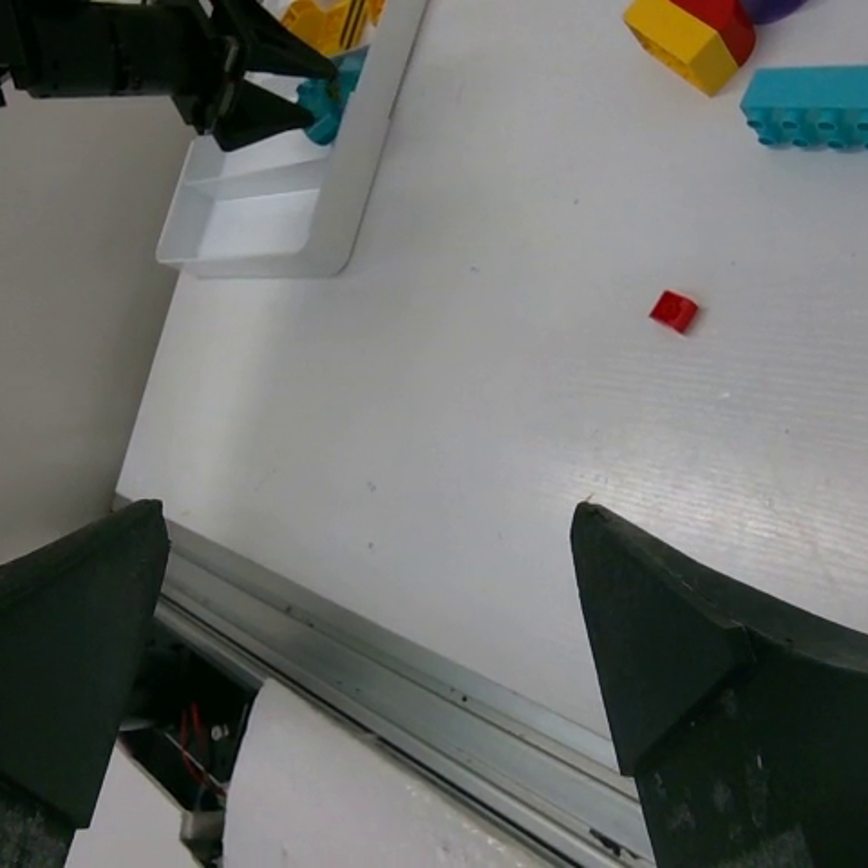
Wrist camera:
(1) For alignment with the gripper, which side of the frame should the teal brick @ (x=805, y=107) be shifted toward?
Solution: left
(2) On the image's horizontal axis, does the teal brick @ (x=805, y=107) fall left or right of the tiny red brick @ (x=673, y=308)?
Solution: right
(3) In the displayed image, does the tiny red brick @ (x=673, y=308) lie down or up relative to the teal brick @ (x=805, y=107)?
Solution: down
